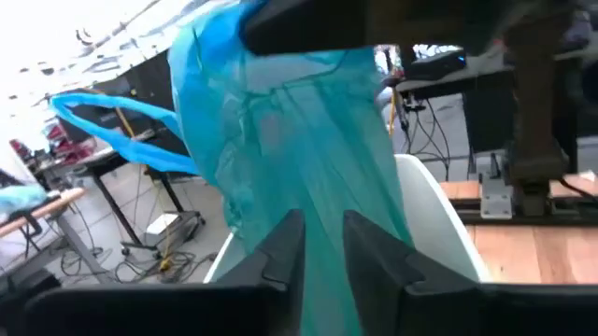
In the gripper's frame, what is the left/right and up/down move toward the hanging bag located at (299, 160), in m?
left by 0.011 m, then up by 0.014 m
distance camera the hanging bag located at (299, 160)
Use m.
0.136 m
